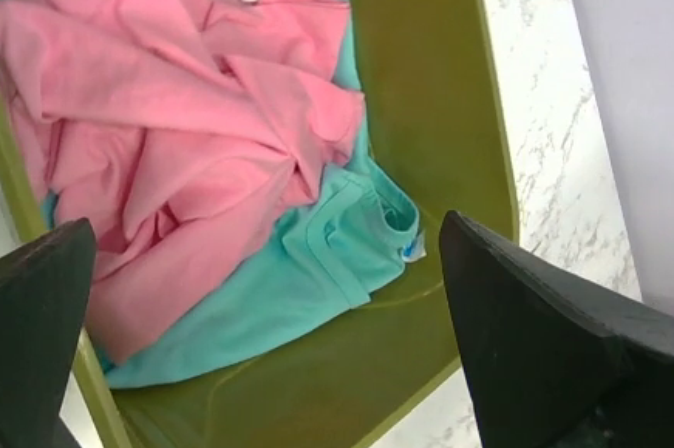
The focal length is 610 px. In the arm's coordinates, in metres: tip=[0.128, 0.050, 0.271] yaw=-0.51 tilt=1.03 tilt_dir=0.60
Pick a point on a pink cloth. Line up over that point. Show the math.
Pink cloth: pixel (178, 110)
Going straight down, the gripper lands at: (36, 194)
Error right in the picture ≈ 0.058 m
Error up in the picture ≈ 0.042 m
Picture right, in the arm's axes = (cos(yaw), sin(yaw)) = (cos(-0.51), sin(-0.51)) = (0.873, -0.488)
Picture up, in the arm's axes = (-sin(yaw), cos(yaw)) = (0.488, 0.873)
Move = error right × picture right + error up × picture up = 0.058 × (0.873, -0.488) + 0.042 × (0.488, 0.873) = (0.071, 0.008) m
Target = tip + move = (0.128, 0.050) + (0.071, 0.008) = (0.199, 0.058) m
Length of the move = √(0.071² + 0.008²) = 0.071 m
Lined up before the move (within 0.02 m)? 0.071 ≥ 0.02, so no
